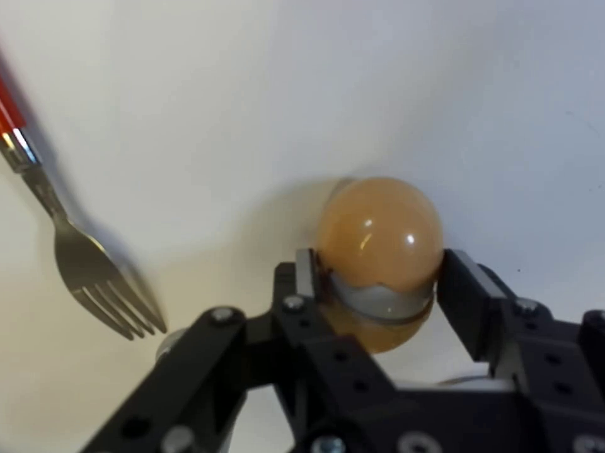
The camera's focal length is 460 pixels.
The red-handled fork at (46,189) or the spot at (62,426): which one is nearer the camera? red-handled fork at (46,189)
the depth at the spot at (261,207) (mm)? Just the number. 181
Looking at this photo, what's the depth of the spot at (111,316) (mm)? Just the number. 204
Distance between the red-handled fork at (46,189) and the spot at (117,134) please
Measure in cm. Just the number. 3.5
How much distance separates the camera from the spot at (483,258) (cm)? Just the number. 18.7
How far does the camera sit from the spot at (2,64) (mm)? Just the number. 159
